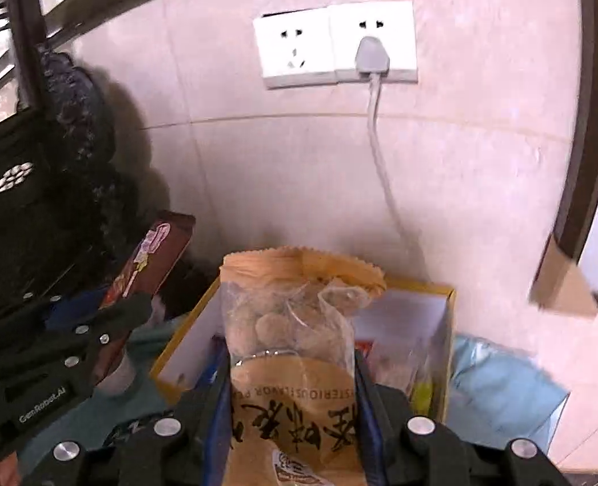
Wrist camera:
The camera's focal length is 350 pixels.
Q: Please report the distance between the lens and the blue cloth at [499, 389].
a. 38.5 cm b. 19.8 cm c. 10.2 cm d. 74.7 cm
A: a. 38.5 cm
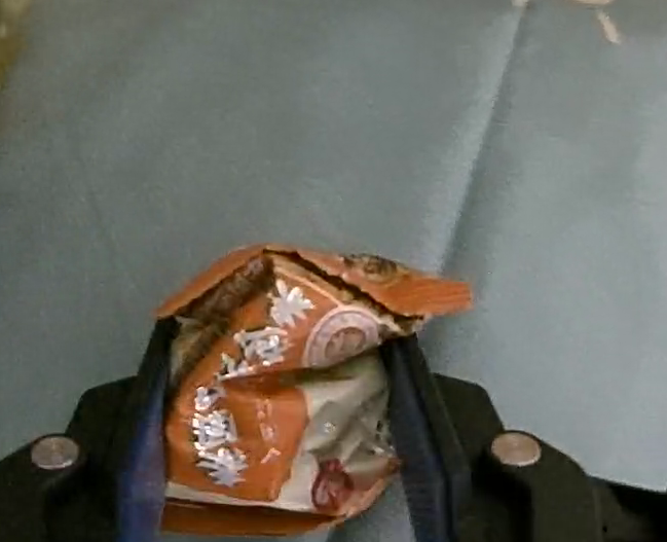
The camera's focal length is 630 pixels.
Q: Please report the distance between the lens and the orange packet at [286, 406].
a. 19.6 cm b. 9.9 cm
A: b. 9.9 cm
